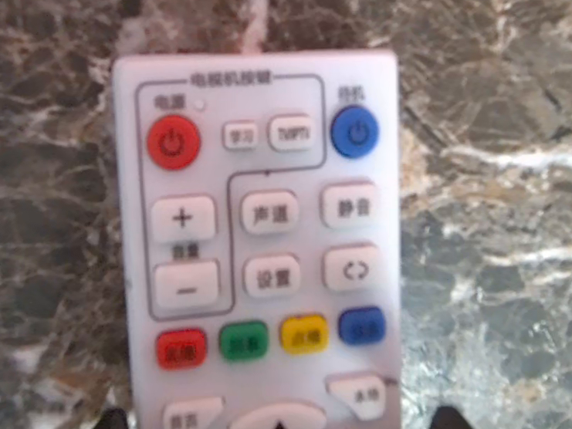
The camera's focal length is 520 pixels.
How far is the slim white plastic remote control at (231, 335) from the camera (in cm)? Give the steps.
Actual size: about 4.6 cm
Endpoints: (128, 337), (400, 334)
Apparent size = sqrt((400 - 128)^2 + (337 - 334)^2) = 272 px
Depth = focal length * actual size / apparent size = 520 * 4.6 / 272 = 8.8 cm
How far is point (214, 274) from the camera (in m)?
0.084
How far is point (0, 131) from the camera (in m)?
0.095
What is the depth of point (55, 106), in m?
0.096
